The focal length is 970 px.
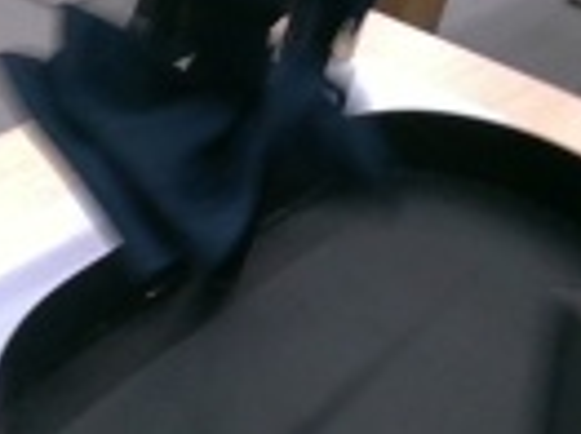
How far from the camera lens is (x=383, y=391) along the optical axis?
1.032 feet

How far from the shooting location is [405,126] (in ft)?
1.356

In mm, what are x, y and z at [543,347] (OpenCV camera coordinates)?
(87, 47, 354)

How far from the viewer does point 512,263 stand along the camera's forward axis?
1.297 ft

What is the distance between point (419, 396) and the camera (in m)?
0.317

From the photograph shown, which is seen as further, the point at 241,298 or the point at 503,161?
the point at 503,161

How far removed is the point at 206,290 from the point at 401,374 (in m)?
0.071

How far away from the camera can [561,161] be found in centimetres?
41.4

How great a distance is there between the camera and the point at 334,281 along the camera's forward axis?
35.8cm

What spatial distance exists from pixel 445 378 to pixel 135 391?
10.6 centimetres

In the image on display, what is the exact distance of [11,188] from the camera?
38.3 cm

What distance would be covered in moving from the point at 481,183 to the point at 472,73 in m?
0.171

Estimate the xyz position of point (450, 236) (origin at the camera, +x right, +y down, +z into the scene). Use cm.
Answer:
(6.2, 0.9, 40.1)

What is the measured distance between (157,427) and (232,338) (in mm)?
50

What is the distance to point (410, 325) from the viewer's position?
1.139 ft

